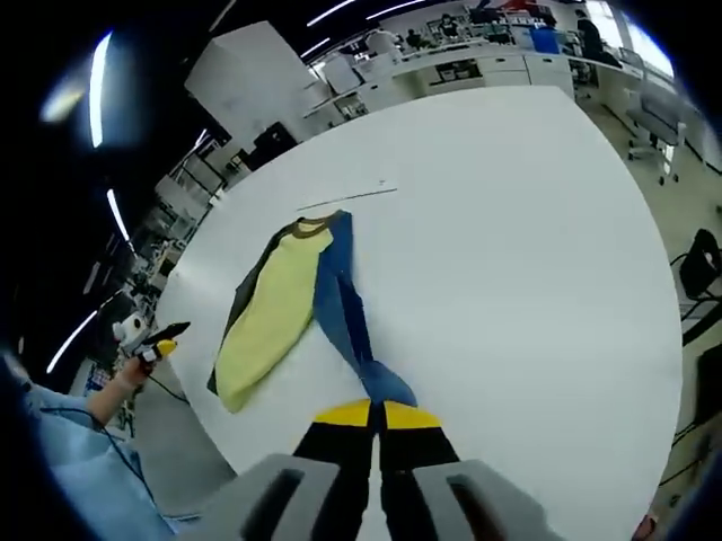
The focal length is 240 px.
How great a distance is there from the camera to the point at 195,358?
49.1 cm

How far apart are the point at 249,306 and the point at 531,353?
1.517ft

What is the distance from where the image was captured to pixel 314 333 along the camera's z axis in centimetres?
32.8

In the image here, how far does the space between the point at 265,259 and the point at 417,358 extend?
1.342ft

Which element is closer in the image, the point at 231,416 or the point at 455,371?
the point at 455,371

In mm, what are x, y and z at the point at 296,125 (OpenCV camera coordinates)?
(-924, -1948, 2205)

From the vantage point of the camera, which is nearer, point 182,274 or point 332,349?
point 332,349

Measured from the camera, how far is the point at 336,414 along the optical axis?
0.312ft

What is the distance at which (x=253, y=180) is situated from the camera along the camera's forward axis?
1.14 m

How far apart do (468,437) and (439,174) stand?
0.40m

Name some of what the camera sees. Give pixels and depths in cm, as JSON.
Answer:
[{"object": "garment", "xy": [276, 304], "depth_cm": 39.0}, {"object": "table", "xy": [508, 225], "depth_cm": 26.2}]

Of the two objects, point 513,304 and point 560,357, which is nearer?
point 560,357

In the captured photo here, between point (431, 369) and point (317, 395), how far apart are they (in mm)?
147

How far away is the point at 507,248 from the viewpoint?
0.25 metres

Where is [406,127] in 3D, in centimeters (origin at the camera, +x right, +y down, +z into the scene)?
(9.1, -45.5, 54.9)

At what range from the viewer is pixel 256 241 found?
0.60 m

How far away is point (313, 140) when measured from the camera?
0.95 m

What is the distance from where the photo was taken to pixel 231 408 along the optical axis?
1.066ft
